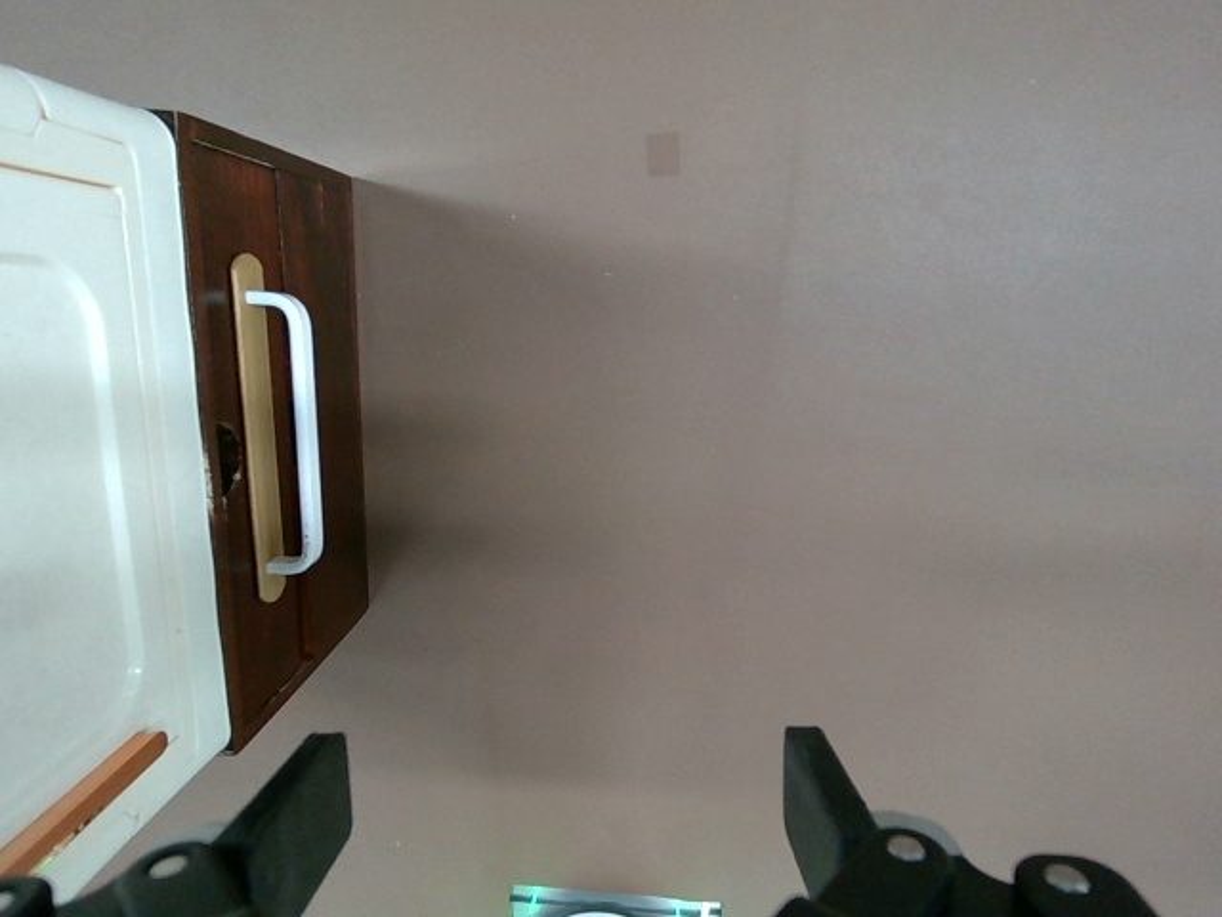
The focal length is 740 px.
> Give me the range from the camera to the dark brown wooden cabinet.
It's about 16.2 inches away.
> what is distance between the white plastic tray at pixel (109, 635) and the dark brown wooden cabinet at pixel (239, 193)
Just about 9.5 inches.
